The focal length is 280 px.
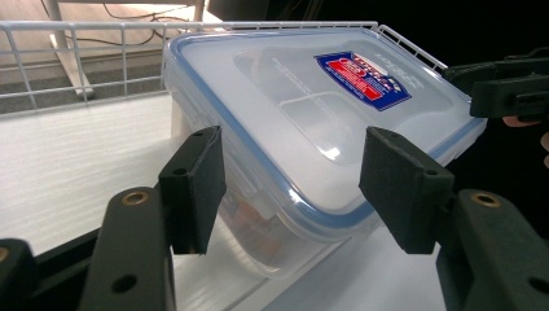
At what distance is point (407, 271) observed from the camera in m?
0.418

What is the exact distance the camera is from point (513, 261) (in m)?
0.053

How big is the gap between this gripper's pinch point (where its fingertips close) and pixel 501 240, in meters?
0.067

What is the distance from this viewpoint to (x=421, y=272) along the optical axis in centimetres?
42.6

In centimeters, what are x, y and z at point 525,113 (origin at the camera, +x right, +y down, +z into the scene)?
(15.9, -2.7, 17.7)

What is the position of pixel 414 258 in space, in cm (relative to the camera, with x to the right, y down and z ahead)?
(22.1, 16.2, 44.0)

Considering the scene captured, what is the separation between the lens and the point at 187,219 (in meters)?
0.079

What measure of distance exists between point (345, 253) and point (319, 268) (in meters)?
0.052

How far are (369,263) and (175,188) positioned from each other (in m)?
0.399

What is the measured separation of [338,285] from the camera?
14.53 inches

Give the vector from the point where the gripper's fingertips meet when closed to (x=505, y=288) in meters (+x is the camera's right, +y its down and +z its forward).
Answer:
(0.030, 0.021, -0.064)

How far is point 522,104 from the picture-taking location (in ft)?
0.567

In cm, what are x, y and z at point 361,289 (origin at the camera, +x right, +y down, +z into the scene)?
(11.7, 18.0, 37.6)

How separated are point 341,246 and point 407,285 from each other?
109 millimetres

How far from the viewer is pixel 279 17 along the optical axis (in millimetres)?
1860

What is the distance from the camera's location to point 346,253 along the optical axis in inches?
15.94

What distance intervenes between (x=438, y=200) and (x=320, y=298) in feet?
1.051

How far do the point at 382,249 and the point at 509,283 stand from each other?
0.420 m

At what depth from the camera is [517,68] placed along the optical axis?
0.729 feet
